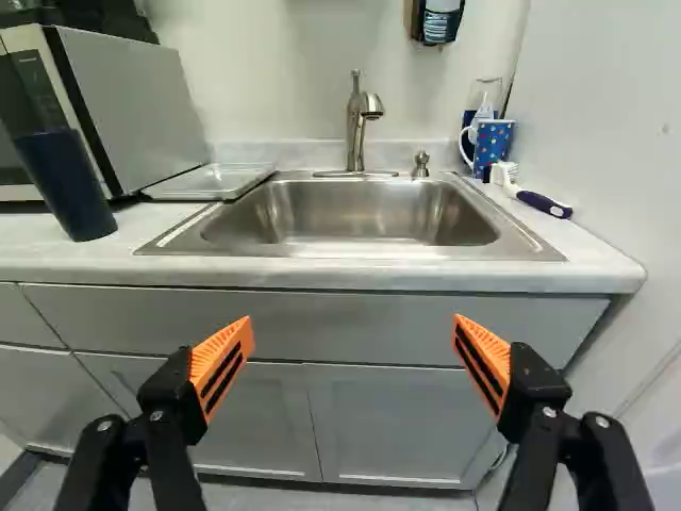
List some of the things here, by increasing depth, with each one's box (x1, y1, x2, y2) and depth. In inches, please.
gray cabinet: [23, 284, 609, 367], 15.6 in
metal faucet: [346, 69, 385, 172], 20.9 in
gray cabinet: [305, 364, 502, 489], 22.4 in
soap dispenser: [408, 0, 465, 46], 23.3 in
gray cabinet: [77, 353, 320, 481], 23.7 in
dish brush: [491, 162, 574, 219], 24.7 in
blue polka dot mug: [459, 119, 516, 179], 25.3 in
clear plastic tray: [142, 163, 276, 201], 29.6 in
stainless steel sink: [137, 171, 563, 261], 31.2 in

